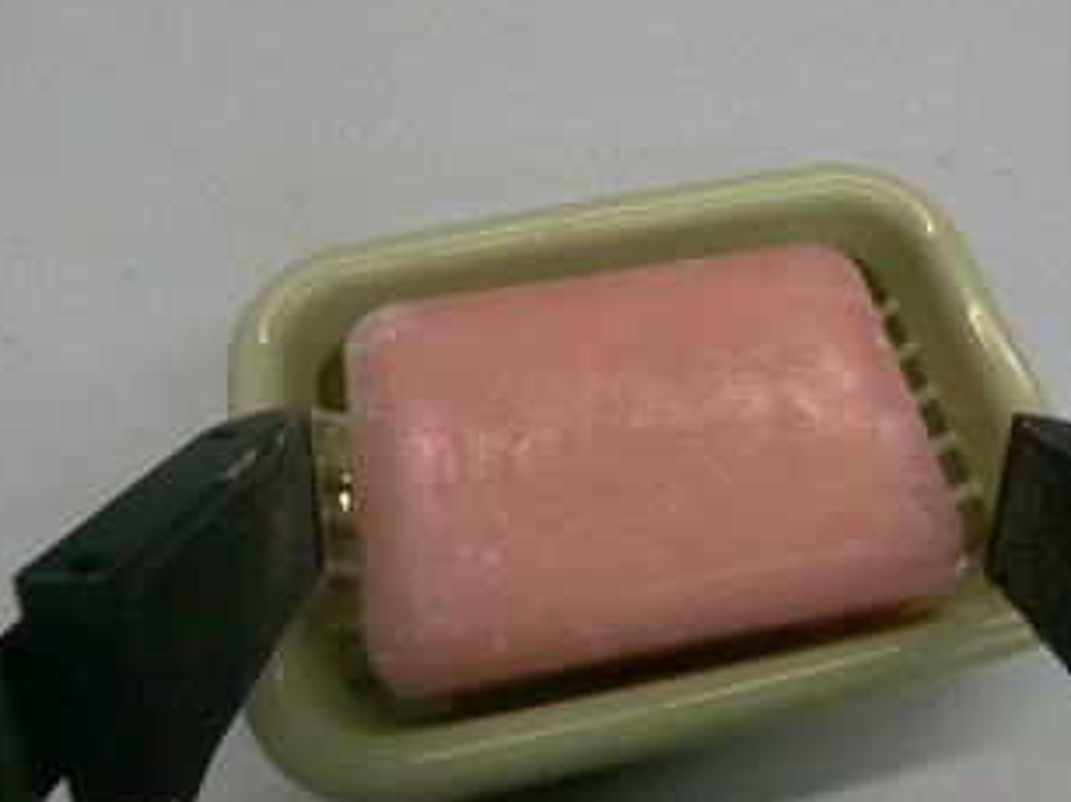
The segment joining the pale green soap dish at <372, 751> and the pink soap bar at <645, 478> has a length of 48 mm.
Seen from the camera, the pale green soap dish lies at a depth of 94 mm.
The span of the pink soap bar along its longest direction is 74 mm.
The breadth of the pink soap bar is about 50 mm.
